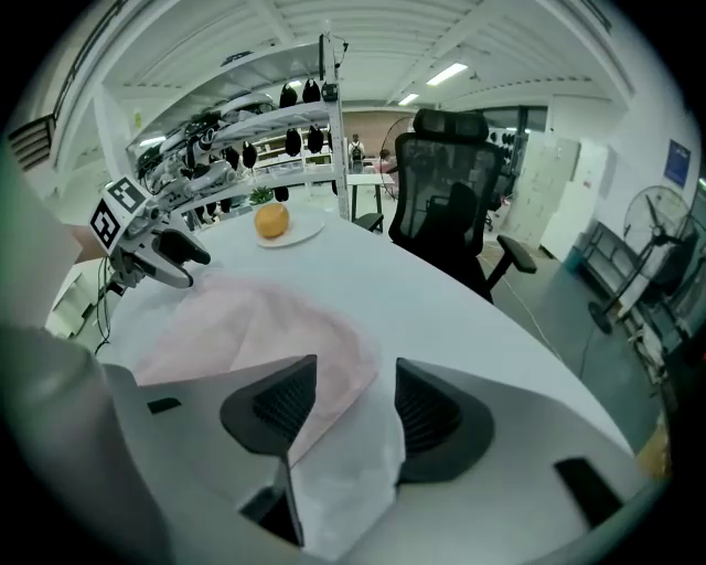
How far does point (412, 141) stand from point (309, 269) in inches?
33.13

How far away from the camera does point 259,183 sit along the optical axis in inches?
40.47

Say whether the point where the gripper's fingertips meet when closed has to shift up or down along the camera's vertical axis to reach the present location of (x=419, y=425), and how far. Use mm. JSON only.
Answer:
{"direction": "down", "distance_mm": 20}

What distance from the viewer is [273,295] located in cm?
20.7

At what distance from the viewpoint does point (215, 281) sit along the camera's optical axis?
0.777 ft

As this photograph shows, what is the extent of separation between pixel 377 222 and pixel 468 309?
57.6 centimetres

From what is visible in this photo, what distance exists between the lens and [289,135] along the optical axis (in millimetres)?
1149

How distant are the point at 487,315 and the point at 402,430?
153 mm

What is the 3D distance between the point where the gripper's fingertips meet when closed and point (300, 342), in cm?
6.8

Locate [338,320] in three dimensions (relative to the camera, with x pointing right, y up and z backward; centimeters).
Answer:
(-1.7, -4.4, -17.3)

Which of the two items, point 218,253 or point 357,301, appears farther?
point 218,253

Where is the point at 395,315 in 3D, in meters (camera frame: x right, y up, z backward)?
(0.044, -0.038, -0.174)

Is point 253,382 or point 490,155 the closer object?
point 253,382

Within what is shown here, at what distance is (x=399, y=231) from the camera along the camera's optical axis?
874 mm

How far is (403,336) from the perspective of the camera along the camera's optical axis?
15.4 centimetres

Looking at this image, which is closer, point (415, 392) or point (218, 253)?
point (415, 392)

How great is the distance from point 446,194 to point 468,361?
81.2 cm

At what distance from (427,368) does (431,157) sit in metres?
0.90

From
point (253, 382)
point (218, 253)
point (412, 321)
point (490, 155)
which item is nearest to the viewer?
point (253, 382)

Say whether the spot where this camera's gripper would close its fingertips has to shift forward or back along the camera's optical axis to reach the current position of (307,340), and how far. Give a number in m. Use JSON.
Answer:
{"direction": "forward", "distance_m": 0.050}

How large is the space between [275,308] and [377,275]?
0.14 metres

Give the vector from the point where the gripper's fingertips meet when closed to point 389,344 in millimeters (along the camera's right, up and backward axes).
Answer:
(40, -9, -42)

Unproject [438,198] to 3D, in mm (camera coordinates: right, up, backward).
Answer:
(408, 395, -714)

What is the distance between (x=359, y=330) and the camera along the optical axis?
0.532 ft

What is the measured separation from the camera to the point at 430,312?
17.2 cm

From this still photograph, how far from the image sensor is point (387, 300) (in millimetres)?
189

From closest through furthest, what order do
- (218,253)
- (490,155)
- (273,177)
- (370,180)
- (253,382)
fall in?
1. (253,382)
2. (218,253)
3. (490,155)
4. (273,177)
5. (370,180)
